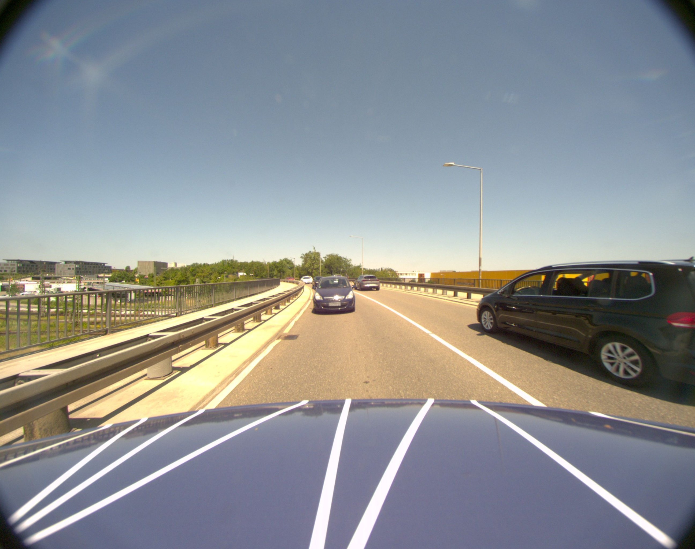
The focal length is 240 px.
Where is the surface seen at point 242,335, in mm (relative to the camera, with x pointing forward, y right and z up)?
(6072, -2654, -1441)

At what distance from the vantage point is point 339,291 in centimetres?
1002

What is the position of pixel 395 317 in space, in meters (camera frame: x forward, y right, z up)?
(9.19, 1.77, -1.53)

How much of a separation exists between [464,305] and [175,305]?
1172cm

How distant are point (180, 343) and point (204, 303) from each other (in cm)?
611

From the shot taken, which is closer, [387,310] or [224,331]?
[224,331]

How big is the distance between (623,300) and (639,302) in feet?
1.92

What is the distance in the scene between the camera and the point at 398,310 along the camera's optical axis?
36.4 feet

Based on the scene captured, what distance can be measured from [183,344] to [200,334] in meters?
1.29

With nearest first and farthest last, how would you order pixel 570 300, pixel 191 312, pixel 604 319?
pixel 604 319
pixel 570 300
pixel 191 312

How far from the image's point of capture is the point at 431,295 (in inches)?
660

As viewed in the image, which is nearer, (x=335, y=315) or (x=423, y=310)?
(x=335, y=315)

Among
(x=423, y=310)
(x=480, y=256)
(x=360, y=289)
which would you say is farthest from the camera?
(x=360, y=289)

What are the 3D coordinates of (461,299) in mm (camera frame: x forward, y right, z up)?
(14111, 6491, -1259)

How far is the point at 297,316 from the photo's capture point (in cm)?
964

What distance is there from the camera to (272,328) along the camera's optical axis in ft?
23.9

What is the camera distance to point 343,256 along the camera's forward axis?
76.0 meters

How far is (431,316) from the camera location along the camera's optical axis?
917 cm

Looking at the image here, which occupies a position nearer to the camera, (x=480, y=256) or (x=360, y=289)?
(x=480, y=256)

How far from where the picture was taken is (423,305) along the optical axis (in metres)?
12.2

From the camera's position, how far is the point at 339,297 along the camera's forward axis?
30.3ft

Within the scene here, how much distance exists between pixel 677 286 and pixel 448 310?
8.06m

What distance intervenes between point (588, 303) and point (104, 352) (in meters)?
8.56
